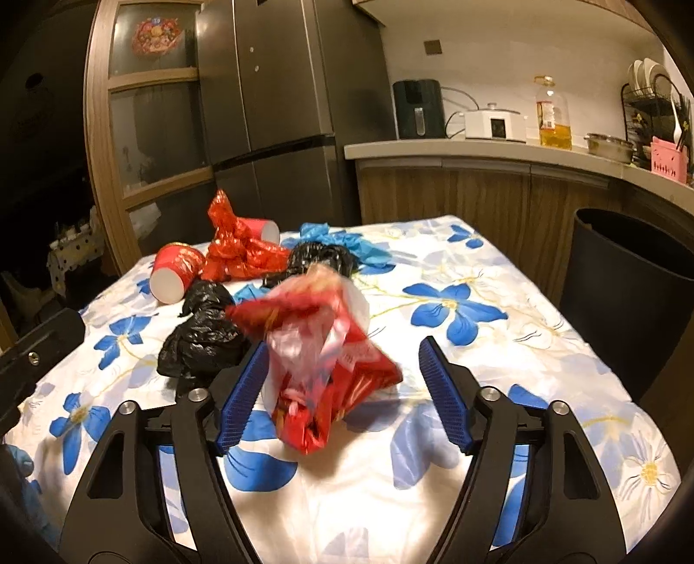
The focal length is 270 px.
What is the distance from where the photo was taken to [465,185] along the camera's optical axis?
29.12 inches

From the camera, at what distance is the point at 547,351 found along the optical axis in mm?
161

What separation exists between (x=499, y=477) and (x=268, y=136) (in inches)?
41.68

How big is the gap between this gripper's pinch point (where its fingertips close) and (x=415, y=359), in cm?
7.2

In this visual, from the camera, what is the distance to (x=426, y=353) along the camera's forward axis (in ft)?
0.35

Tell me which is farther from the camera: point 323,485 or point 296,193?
point 296,193

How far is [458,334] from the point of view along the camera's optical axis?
19.4 centimetres

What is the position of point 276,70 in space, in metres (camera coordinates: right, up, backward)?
(-0.238, 0.733, -0.708)

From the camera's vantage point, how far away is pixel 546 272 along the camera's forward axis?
2.293 ft

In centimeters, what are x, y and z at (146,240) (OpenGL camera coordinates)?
(-93.0, 16.9, -98.5)

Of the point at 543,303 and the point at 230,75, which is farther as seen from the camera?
the point at 230,75

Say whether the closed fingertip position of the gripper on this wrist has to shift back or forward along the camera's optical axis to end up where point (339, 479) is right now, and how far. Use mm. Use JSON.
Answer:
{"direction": "back", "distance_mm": 19}

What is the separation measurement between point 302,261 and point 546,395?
240 millimetres

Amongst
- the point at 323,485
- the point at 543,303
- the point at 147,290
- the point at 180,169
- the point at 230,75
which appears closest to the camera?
the point at 323,485

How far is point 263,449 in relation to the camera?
12.7 centimetres

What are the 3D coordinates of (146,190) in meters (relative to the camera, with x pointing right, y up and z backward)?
(-0.894, 0.388, -0.902)

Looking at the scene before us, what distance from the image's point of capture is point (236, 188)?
1094mm

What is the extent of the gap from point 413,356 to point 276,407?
0.10 meters

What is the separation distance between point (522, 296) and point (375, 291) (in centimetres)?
16.5

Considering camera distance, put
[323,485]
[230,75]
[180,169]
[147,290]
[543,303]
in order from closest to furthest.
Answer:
[323,485], [543,303], [147,290], [230,75], [180,169]

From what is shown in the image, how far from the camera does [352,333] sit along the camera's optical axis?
11.8 cm

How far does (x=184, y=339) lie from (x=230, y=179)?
115.4 cm

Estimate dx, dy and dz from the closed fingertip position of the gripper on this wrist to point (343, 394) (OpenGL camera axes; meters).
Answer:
(-0.001, -0.020, 0.013)

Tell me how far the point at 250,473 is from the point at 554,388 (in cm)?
20.2

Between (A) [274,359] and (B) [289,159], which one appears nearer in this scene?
(A) [274,359]

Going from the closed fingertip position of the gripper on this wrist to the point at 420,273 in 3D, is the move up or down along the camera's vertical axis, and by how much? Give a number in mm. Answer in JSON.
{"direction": "up", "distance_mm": 39}

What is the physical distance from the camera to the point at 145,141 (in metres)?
0.87
